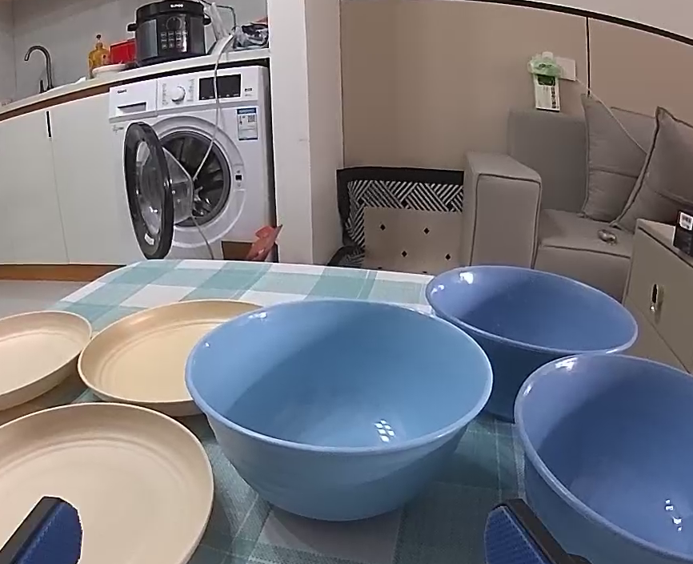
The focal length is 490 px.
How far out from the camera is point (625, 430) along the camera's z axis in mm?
267

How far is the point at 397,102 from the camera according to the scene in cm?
196.7

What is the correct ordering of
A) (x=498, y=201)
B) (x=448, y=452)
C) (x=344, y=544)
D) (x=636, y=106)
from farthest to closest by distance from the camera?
1. (x=636, y=106)
2. (x=498, y=201)
3. (x=344, y=544)
4. (x=448, y=452)

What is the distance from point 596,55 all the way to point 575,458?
2.012m

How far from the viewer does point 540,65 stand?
1.725 m

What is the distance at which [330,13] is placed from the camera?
1.737m

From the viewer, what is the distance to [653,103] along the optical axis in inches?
66.84

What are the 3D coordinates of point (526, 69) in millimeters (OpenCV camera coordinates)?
(746, -888, 1792)

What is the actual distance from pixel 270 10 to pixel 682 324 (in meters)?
1.447

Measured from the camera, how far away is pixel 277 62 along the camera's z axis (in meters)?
1.496

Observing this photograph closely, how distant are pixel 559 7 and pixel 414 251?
128.6 centimetres

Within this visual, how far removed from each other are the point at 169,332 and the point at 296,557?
0.301 m

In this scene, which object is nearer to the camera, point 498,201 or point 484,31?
point 498,201

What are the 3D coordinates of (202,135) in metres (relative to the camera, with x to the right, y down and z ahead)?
(-0.470, -0.511, 1.579)

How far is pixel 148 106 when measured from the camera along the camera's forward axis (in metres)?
1.569

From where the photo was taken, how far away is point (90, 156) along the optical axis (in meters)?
1.780

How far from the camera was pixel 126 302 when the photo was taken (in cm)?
58.0

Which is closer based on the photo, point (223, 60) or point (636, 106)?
point (223, 60)

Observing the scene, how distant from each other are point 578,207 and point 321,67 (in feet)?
3.542

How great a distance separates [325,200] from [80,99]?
3.574 ft

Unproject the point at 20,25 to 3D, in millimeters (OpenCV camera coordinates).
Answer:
(-1817, -1644, 2155)

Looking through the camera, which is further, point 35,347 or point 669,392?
point 35,347

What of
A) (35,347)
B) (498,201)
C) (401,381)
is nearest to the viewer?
(401,381)
